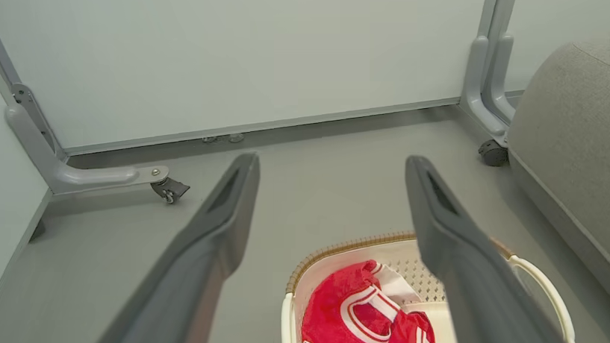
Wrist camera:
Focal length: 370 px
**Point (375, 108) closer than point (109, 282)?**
nope

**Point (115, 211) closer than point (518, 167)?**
nope

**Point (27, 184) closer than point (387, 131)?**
yep

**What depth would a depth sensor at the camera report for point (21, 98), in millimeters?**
Estimated at 701 mm.

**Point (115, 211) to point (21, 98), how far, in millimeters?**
The distance is about 277 mm.

